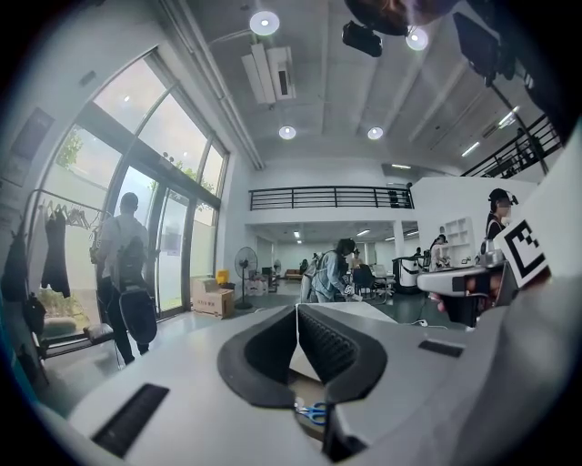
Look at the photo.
depth at the point at column 402, row 211	3.80 m
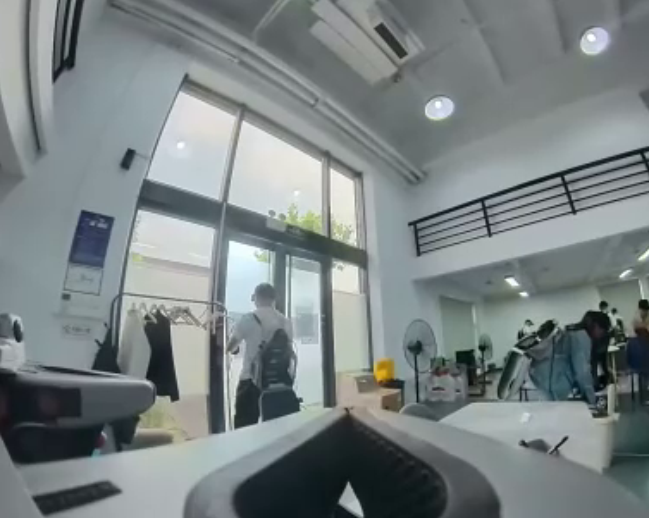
depth at the point at column 345, row 178	4.76 m
